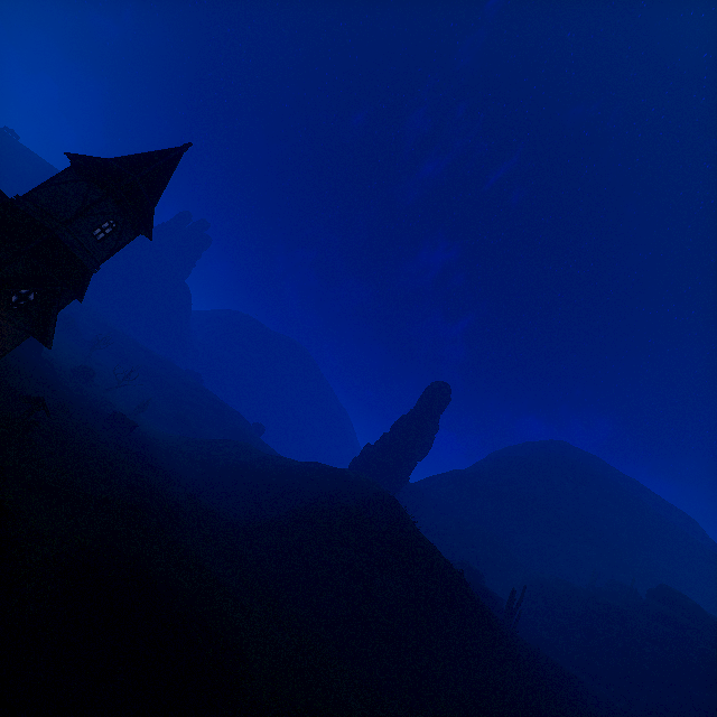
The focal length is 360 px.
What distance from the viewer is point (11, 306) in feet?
59.5

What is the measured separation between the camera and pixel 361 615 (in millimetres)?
26844

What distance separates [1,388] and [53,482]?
12685 mm

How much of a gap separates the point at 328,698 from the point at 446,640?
45.0ft

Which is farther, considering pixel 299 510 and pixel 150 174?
pixel 299 510

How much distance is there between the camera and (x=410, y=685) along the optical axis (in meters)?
23.5

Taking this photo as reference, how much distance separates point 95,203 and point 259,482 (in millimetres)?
41335

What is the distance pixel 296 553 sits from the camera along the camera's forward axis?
3212cm

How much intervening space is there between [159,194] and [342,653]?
32475 mm

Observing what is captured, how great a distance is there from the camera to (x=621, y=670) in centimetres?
3956

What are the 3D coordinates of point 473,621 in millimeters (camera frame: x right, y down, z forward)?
(9905, 22660, 30922)

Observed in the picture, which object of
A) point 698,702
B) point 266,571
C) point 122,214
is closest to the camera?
point 122,214

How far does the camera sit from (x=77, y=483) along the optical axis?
20766mm

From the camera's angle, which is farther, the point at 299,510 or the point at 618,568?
the point at 618,568

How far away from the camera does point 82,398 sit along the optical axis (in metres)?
46.2

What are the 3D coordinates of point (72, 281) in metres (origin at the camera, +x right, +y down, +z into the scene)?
(-15.98, -4.28, 20.02)

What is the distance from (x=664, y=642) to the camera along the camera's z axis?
4172 cm

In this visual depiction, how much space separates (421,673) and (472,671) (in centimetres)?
473

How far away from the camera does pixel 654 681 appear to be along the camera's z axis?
124ft

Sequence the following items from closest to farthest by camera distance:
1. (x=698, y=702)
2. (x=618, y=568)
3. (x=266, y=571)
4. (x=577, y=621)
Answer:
(x=266, y=571) → (x=698, y=702) → (x=577, y=621) → (x=618, y=568)

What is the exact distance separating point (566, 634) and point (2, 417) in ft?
204

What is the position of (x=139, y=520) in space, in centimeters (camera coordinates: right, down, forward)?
(-1358, 1004, 2223)

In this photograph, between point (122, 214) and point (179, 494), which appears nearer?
point (122, 214)
